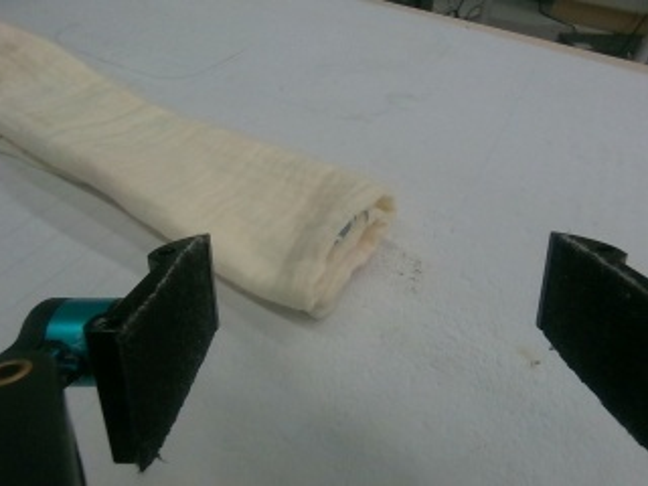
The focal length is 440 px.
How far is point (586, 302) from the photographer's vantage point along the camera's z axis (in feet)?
0.276

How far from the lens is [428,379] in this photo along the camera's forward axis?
161 mm

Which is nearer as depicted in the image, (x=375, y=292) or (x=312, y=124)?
(x=375, y=292)

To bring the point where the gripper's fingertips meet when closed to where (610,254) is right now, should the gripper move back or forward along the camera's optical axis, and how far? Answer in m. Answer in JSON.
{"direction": "back", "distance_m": 0.029}

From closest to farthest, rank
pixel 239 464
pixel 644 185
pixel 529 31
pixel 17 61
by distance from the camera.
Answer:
1. pixel 239 464
2. pixel 644 185
3. pixel 17 61
4. pixel 529 31

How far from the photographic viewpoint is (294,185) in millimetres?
204

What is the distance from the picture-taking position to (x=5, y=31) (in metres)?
0.289

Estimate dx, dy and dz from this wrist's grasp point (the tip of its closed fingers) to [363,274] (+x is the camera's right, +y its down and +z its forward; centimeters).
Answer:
(0.7, 0.8, 8.3)

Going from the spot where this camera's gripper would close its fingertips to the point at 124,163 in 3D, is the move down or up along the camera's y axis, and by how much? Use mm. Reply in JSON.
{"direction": "up", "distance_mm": 43}

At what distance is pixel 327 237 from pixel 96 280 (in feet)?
0.330

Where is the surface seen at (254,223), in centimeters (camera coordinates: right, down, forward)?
(-3.0, -0.8, 18.8)

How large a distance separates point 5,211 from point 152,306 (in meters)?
0.191

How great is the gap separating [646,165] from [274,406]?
0.257 m

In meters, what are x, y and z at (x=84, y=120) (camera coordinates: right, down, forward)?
(-0.127, -0.065, 0.233)

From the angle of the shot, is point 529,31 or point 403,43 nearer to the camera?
point 403,43

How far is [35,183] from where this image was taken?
228 millimetres

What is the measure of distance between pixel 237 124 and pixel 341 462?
20.4cm

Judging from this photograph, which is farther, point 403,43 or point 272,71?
point 403,43

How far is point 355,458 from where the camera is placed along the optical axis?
141mm

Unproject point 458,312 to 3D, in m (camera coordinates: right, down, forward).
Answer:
(0.056, 0.029, 0.182)

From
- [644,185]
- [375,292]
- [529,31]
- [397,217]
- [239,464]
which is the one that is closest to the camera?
[239,464]

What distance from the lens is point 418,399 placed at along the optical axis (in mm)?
155

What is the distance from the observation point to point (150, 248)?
0.657 ft

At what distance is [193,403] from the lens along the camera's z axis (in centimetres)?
15.2

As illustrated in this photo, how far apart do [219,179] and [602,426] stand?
18.2 cm

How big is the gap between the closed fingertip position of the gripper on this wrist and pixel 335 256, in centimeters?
6.5

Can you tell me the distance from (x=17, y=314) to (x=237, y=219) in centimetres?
9.3
